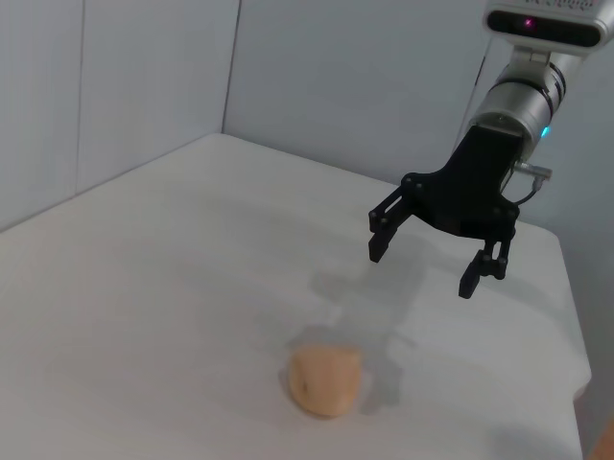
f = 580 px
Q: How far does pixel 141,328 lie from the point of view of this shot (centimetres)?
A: 50.0
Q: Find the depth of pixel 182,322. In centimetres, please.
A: 51.9
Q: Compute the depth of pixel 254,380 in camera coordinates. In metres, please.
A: 0.471
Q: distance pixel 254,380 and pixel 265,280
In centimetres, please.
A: 15.6
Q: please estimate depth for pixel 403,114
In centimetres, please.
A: 93.1
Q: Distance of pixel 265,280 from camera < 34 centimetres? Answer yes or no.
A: no
